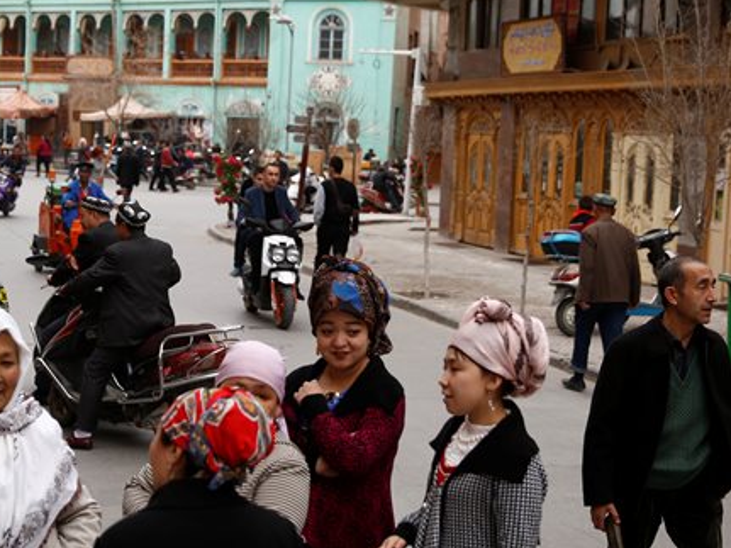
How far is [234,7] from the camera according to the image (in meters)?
67.4

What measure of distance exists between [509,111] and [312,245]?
4.42 m

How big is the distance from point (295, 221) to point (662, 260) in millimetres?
4251

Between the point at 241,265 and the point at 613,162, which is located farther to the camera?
the point at 613,162

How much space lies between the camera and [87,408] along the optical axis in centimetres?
994

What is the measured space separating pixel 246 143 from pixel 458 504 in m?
54.8

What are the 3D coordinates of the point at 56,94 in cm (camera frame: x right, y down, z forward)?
(-1530, -892, 7522)

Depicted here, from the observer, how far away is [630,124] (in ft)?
78.0

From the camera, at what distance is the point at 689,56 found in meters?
20.0

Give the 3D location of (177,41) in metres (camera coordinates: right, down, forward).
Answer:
(-8.96, -11.05, 72.36)

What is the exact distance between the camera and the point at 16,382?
4.29 metres

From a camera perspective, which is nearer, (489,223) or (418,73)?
(489,223)

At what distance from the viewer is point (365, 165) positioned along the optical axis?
56338 mm

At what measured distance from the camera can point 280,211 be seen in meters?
17.7

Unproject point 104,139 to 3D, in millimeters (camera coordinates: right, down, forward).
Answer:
(-11641, -5974, 67678)

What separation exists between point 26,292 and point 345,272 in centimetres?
1471

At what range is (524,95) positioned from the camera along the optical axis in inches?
1070

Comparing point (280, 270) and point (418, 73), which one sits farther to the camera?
point (418, 73)

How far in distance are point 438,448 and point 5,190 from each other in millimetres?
29340

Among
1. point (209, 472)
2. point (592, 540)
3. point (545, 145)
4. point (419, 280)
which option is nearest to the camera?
point (209, 472)

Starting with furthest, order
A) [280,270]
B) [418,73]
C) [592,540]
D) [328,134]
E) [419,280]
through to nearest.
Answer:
[328,134] → [418,73] → [419,280] → [280,270] → [592,540]

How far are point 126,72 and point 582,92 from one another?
4760 cm

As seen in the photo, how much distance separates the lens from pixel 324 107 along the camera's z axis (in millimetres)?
59875
